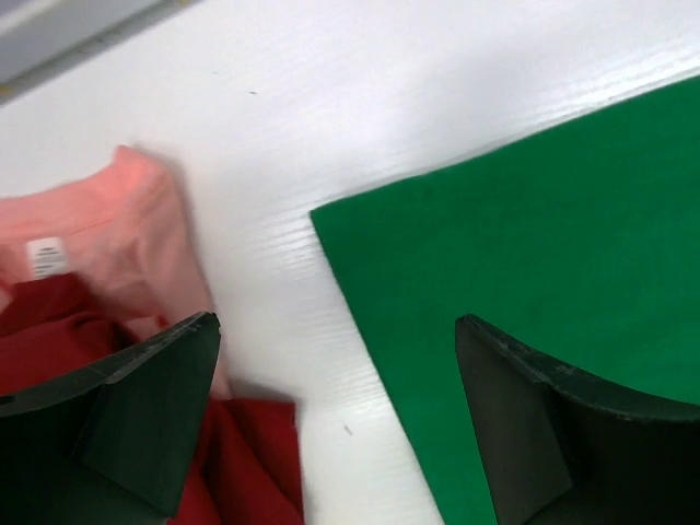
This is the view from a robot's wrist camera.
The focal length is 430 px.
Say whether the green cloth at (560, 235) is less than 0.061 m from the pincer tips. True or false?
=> False.
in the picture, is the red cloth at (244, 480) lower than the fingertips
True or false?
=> True.
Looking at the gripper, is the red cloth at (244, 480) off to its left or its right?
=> Left.
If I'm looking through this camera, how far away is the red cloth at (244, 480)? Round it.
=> Approximately 0.23 m.
